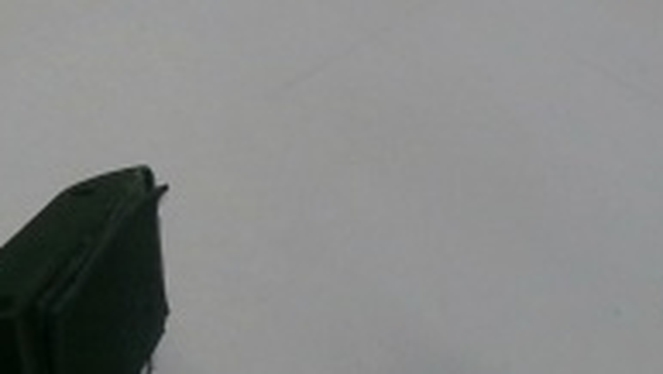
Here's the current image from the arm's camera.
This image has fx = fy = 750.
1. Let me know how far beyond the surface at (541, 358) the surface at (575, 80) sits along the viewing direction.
114 millimetres
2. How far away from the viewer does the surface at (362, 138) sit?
219 millimetres
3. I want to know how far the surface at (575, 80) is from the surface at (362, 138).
114 millimetres
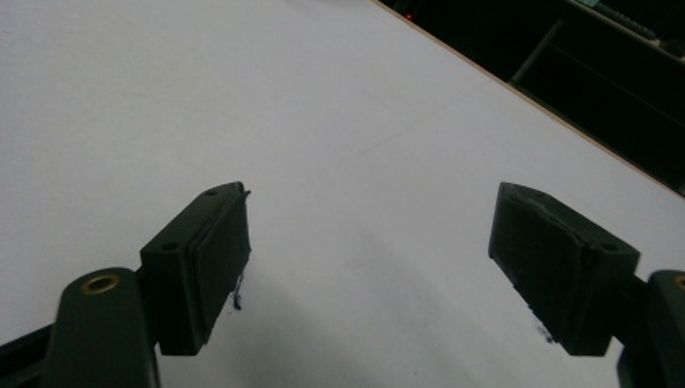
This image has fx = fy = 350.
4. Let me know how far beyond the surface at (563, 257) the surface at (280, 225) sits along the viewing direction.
76 millimetres
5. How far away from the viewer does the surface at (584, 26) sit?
1150 millimetres
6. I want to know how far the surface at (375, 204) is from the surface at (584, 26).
1364 millimetres
